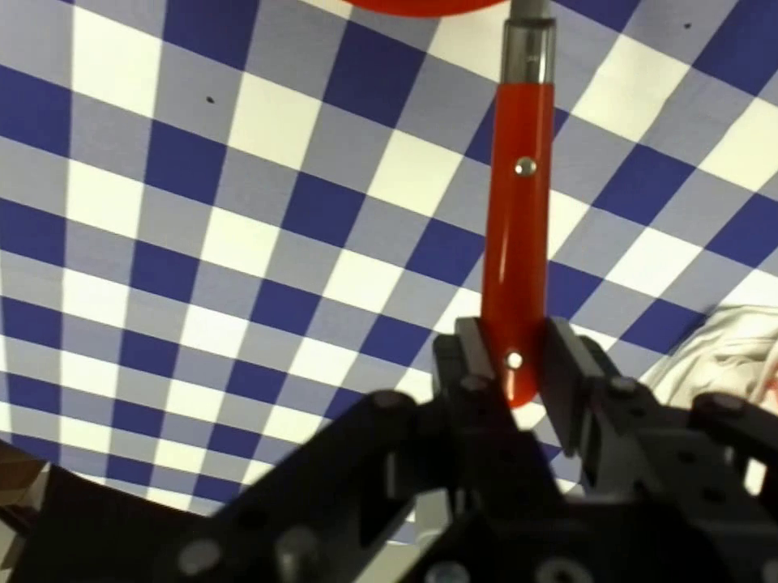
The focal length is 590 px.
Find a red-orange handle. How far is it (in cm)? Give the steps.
Pixel: (520, 164)
Edge pixels: (486, 243), (546, 246)
Span in the image = √((546 - 486)² + (246 - 243)²) = 60 px
True span ≈ 1.6 cm
Distance = focal length · true span / span in the image = 590 · 1.6 / 60 = 15.7 cm
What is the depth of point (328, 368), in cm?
44.8
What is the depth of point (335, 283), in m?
0.391
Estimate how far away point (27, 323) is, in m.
0.429
